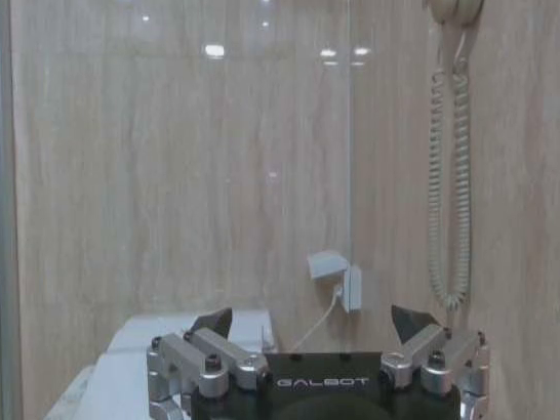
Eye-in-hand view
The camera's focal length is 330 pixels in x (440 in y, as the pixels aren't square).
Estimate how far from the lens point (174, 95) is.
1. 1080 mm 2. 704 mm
1

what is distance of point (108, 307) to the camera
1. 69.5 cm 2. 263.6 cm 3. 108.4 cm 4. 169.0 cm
3

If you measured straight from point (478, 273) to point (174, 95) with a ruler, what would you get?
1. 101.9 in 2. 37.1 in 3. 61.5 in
2

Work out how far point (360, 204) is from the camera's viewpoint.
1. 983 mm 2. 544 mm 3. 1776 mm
1

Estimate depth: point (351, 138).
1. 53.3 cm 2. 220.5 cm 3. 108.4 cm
3

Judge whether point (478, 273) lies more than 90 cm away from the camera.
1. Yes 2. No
2

